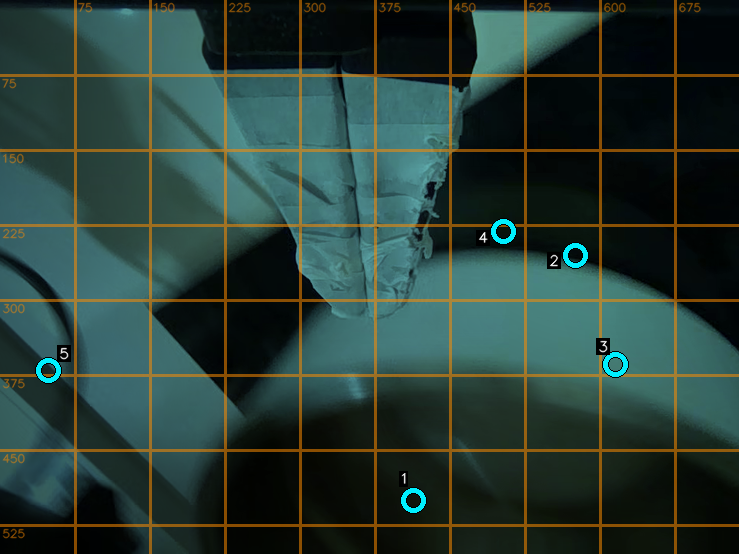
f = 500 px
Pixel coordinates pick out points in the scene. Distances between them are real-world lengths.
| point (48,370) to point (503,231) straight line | 42.2 cm |
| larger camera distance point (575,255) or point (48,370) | point (48,370) |
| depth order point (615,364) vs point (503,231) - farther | point (503,231) |
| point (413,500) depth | 37.1 cm |
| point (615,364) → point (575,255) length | 11.0 cm |
